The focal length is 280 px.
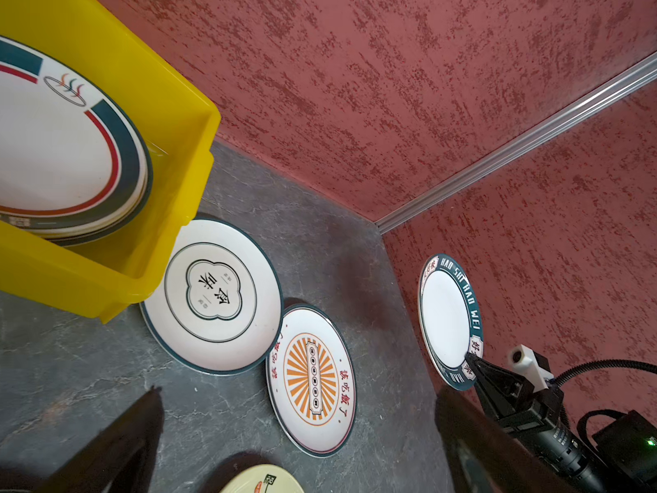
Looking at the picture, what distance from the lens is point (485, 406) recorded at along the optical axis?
1.396ft

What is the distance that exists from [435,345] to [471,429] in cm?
35.1

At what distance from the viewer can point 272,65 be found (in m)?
0.403

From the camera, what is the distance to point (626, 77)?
646mm

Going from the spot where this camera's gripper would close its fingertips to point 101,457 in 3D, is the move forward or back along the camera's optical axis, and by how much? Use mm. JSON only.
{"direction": "back", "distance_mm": 32}

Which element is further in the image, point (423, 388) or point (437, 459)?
point (423, 388)

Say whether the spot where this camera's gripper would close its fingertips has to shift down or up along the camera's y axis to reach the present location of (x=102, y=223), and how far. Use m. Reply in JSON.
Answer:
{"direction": "up", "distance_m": 0.069}

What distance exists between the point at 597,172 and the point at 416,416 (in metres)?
0.631

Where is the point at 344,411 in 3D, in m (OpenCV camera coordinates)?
(0.020, 0.224, 0.408)

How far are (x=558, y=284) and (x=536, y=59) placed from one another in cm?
43.7

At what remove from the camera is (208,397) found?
0.897ft

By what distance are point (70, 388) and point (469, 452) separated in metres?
0.266

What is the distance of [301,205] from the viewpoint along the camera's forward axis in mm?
574

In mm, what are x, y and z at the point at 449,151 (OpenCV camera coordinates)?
(289, -218, 712)

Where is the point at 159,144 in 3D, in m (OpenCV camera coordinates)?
(-0.217, -0.123, 0.333)

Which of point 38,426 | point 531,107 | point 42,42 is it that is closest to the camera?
point 38,426

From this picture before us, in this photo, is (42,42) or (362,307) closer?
(42,42)

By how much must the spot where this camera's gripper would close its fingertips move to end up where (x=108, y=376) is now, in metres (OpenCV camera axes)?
(-0.174, 0.052, 0.120)

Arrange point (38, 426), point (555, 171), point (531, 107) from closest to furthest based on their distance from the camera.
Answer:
point (38, 426) < point (531, 107) < point (555, 171)

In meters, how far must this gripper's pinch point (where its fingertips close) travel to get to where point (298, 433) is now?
0.284

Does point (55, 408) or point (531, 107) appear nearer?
point (55, 408)

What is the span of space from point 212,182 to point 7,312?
0.871 ft

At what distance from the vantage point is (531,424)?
0.378 meters

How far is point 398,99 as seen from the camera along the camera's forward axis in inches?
20.69

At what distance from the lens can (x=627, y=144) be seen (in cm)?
65.3

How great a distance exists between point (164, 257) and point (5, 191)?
0.141 meters

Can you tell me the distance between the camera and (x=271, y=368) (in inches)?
13.09
